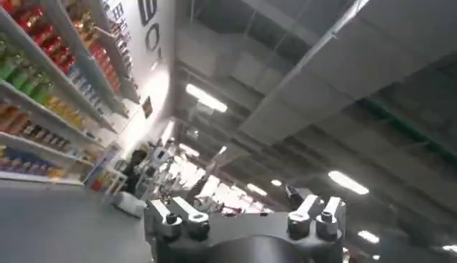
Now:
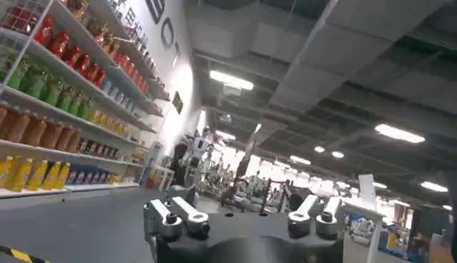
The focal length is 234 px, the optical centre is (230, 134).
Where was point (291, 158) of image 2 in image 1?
[249, 186]
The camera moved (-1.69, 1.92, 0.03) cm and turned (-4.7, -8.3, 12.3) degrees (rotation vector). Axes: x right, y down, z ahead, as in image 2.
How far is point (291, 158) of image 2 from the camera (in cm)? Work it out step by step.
Match in image 1: (249, 186)
Lens distortion: small
With the camera's turn undone = (249, 186) rotated by (4.7, 8.3, -12.3) degrees = (292, 158)
Parallax in x = 292 - 291 = 1 px, too small to triangulate
Depth by eye: about 621.6 cm
